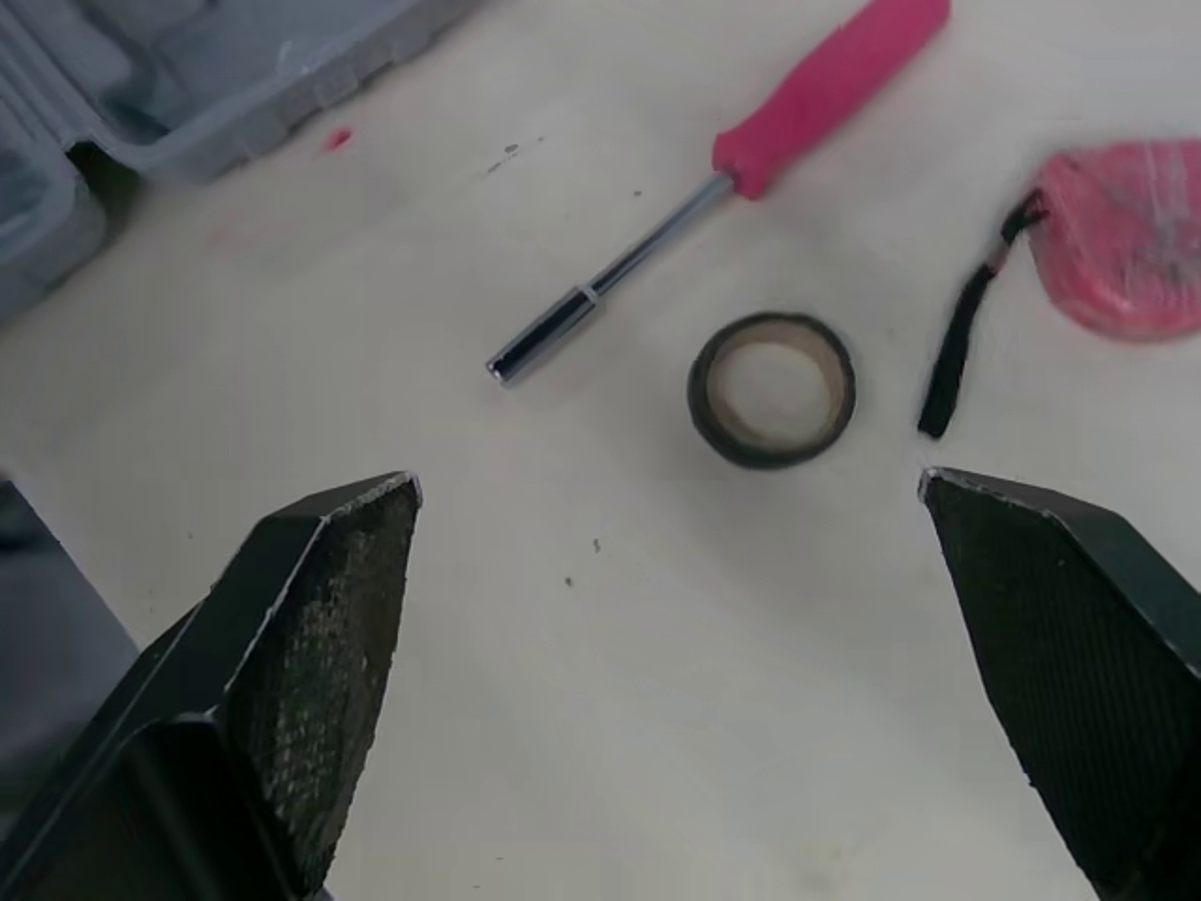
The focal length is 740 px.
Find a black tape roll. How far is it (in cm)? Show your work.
Position in the image: (727, 432)
Endpoints: (687, 391), (854, 391)
Apparent span = 854 - 687 = 167 px
Real span ≈ 4.6 cm
Distance from the camera = focal length × real span / apparent span = 740 × 4.6 / 167 = 20.4 cm
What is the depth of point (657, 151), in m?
0.23
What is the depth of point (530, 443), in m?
0.20
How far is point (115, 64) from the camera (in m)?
0.21
